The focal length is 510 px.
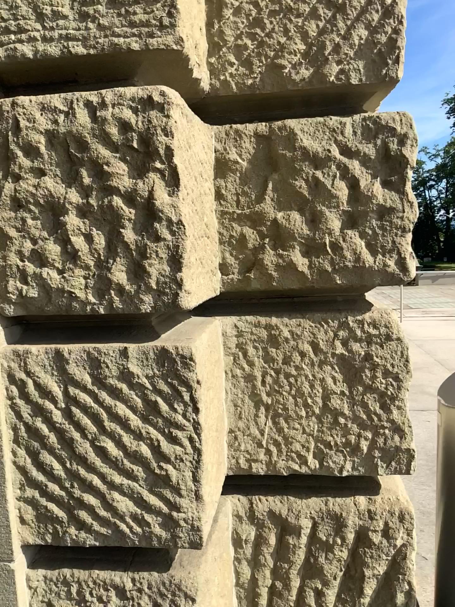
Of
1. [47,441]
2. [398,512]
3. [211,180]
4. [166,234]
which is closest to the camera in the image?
[166,234]

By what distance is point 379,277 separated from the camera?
132 cm

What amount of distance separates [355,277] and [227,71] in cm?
62

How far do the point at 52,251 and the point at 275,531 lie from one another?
3.18ft

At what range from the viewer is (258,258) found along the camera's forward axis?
1.35 m

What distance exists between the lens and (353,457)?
1.37 metres

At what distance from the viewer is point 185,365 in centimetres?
103

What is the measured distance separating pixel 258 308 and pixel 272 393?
24cm

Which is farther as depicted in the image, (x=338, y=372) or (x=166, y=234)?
(x=338, y=372)

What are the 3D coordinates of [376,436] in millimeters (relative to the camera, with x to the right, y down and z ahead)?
(403, 374, 1359)

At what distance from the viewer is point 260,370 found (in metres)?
1.39

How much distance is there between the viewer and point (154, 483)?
41.8 inches

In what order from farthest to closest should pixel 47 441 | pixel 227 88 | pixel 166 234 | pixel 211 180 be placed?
pixel 227 88 → pixel 211 180 → pixel 47 441 → pixel 166 234

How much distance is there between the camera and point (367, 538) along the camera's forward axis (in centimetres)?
138

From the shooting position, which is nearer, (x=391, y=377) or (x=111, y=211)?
(x=111, y=211)

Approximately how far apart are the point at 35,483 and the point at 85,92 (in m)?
0.82

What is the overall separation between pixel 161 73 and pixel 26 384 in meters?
0.72

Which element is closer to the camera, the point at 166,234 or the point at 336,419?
the point at 166,234

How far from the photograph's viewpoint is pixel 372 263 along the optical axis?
1.31 m

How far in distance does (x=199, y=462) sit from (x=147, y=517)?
0.52ft

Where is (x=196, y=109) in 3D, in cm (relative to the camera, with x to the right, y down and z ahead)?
(-8, -48, 130)

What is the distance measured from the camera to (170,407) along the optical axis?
1.04 metres

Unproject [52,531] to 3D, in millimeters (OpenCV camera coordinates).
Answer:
(-379, 509, 1101)
